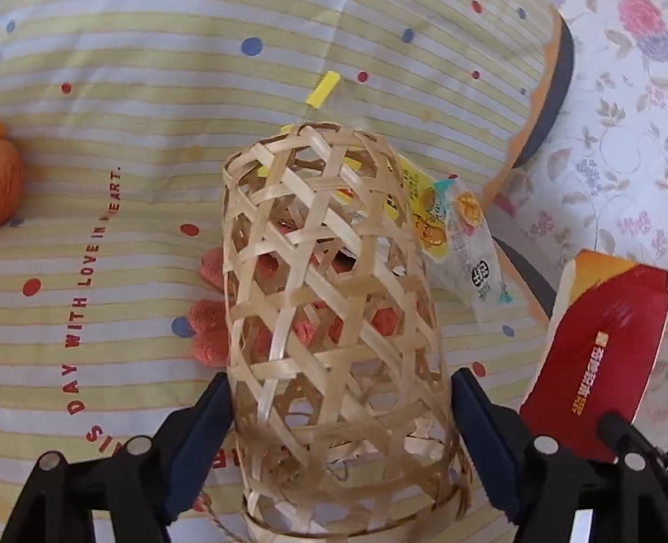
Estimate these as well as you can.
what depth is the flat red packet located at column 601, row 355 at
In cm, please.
It's about 15 centimetres away.

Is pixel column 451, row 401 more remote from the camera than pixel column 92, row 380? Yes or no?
no

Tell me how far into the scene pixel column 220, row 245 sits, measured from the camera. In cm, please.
Looks like 25 centimetres.

